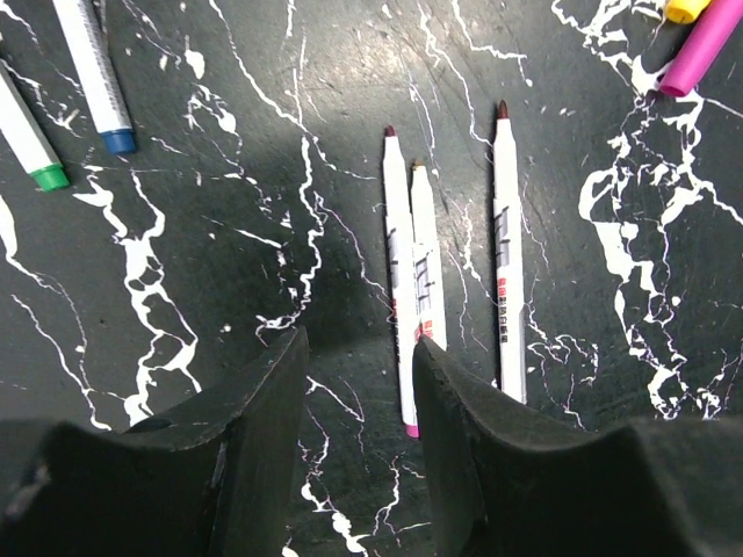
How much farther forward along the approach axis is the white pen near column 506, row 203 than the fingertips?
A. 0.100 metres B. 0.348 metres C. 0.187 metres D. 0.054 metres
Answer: D.
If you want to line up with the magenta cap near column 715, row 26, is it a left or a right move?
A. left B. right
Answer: B.
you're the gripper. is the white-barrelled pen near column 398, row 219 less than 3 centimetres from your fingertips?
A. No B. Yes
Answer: A.
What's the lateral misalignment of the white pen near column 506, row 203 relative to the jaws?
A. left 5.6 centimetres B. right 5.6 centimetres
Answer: B.
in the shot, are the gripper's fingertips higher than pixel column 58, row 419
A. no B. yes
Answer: B.
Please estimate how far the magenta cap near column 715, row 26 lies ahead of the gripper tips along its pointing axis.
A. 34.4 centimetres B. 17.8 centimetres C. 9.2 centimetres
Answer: C.
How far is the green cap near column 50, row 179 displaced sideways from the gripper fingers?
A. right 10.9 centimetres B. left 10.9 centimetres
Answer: B.
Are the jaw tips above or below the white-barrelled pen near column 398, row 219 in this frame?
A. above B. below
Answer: B.
